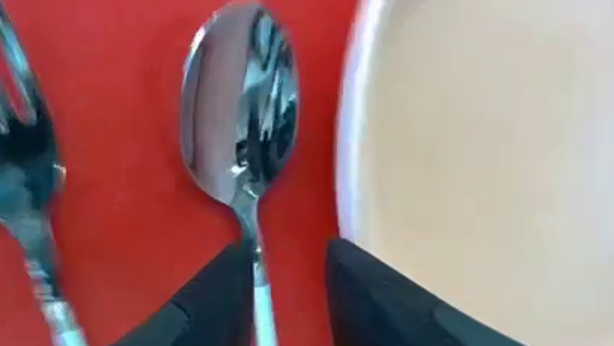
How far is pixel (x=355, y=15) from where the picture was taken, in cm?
15
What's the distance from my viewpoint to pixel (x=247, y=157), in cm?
13
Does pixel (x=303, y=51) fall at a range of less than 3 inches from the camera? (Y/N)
N
